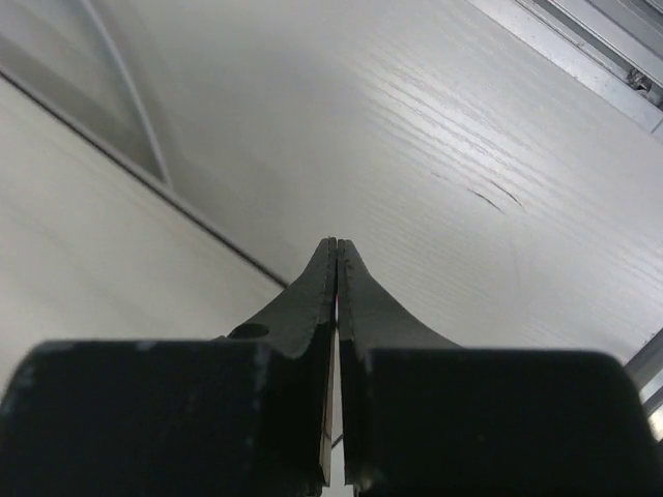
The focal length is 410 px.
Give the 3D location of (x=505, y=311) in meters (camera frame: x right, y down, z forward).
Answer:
(0.093, 0.033, 0.223)

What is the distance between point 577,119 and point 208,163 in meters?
0.19

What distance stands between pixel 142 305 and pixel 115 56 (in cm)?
12.4

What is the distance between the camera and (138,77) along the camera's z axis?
196 millimetres

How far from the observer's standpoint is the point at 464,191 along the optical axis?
8.22 inches

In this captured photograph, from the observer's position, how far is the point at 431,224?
0.697ft

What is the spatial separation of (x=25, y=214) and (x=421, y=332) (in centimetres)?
20.8

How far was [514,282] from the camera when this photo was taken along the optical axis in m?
0.22

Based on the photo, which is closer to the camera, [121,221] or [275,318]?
[275,318]

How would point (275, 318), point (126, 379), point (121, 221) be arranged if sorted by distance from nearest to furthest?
point (126, 379) → point (275, 318) → point (121, 221)

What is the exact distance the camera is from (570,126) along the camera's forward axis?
0.663ft

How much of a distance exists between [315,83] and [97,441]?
0.19m

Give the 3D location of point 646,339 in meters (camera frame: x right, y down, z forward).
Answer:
(0.175, 0.050, 0.226)

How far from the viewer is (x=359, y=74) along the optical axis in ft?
0.65

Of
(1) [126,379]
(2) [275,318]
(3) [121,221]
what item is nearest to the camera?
(1) [126,379]

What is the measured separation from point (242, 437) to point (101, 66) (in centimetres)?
22.2

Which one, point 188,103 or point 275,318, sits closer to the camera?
point 275,318

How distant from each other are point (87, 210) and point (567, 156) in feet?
0.79

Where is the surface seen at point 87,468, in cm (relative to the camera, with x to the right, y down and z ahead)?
(-2.1, 1.8, 3.3)

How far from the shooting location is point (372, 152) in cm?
20.5

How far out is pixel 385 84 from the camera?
0.650 ft

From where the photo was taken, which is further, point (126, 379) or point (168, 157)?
point (168, 157)

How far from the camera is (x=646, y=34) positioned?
0.638 ft
